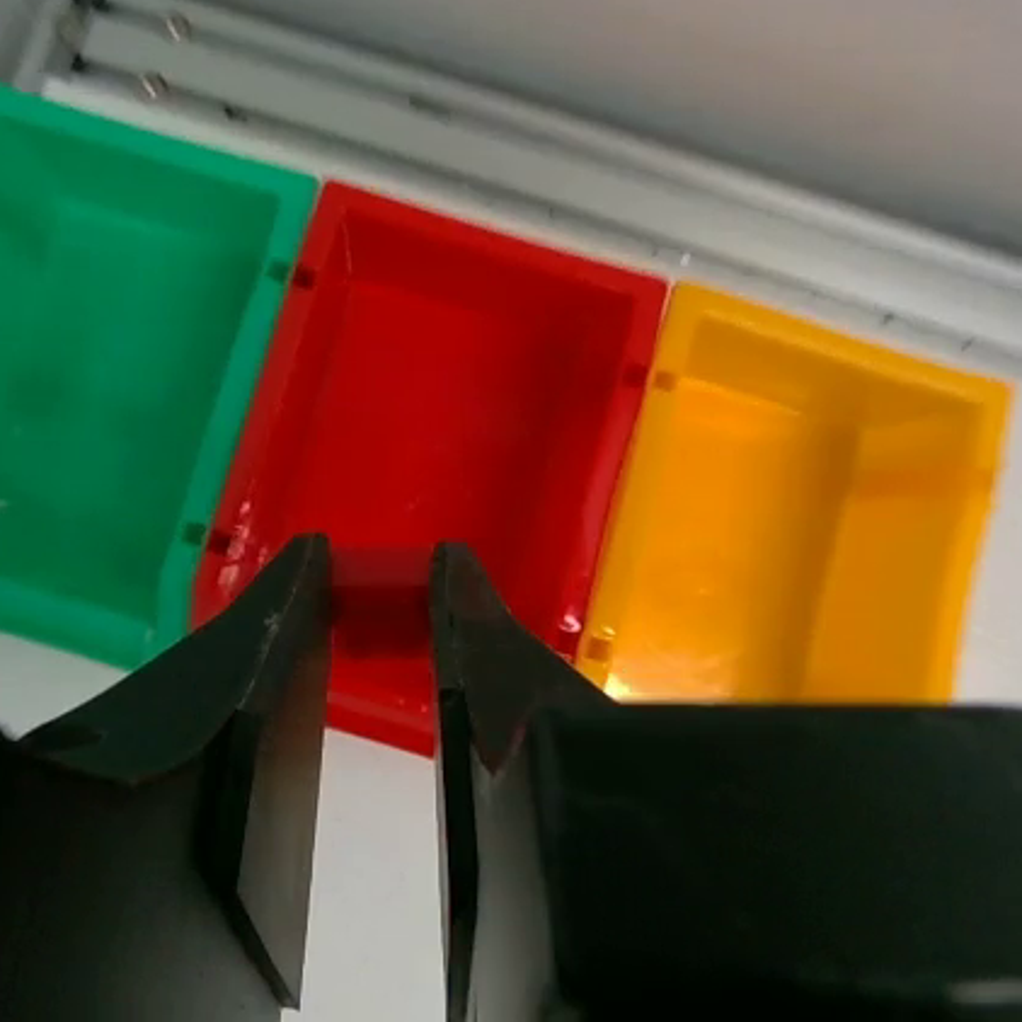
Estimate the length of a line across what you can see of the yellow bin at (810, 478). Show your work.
Real size ≈ 12.4 cm
Edge pixels: (620, 483), (972, 565)
Size in the image = √((972 − 620)² + (565 − 483)²) = 361 px
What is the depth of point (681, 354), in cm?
31.1
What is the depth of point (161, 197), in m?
0.344
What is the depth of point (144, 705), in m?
0.083
